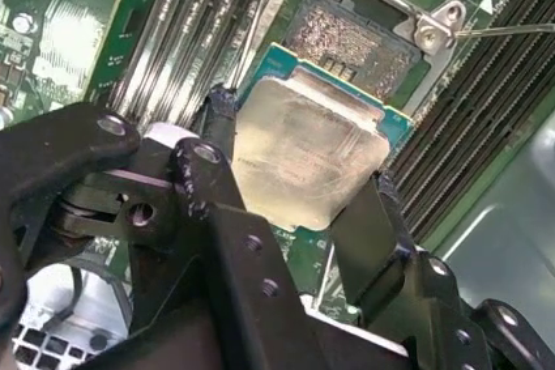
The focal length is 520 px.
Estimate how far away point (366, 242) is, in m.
0.14
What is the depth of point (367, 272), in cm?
13.1
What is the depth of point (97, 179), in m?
0.10
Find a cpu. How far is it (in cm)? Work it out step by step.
Pixel: (308, 135)
Opposite edges: (237, 108), (362, 183)
Size in pixels = sqrt((362 - 237)^2 + (183 - 108)^2) = 146 px
Real size ≈ 4.3 cm
Distance = focal length * real size / size in pixels = 520 * 4.3 / 146 = 15.3 cm
